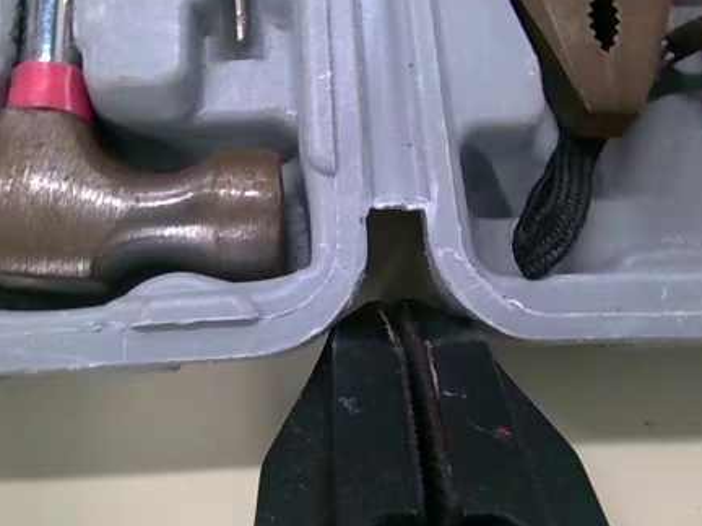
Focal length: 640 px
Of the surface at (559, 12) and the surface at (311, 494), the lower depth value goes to the surface at (311, 494).
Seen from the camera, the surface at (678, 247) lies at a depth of 10.4 cm.
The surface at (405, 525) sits 5.7 cm from the camera.
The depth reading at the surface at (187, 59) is 9.1 cm.
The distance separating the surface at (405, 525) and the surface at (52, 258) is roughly 5.7 cm.
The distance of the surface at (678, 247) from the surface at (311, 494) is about 7.6 cm.
